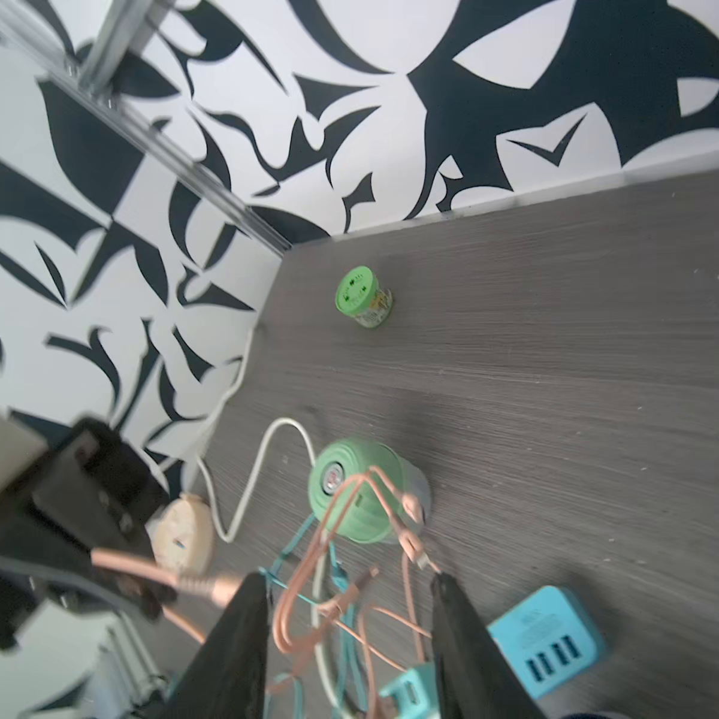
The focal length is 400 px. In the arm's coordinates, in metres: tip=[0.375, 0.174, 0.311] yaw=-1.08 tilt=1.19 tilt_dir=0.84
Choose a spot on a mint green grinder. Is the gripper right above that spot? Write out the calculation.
Mint green grinder: pixel (366, 496)
Spot straight below the gripper: (637, 638)
Gap right in the image ≈ -0.154 m
Gap up in the image ≈ 0.095 m
Image right, in the arm's axes = (cos(yaw), sin(yaw)) = (cos(-1.08), sin(-1.08)) = (0.471, -0.882)
Image up, in the arm's axes = (-sin(yaw), cos(yaw)) = (0.882, 0.471)
Move = gap right * image right + gap up * image up = -0.154 * (0.471, -0.882) + 0.095 * (0.882, 0.471) = (0.011, 0.181) m
Target = tip + move = (0.375, 0.174) + (0.011, 0.181) = (0.386, 0.355) m
Distance to move = sqrt(0.011^2 + 0.181^2) = 0.181 m
Lined up (within 0.02 m)? 0.181 >= 0.02, so no
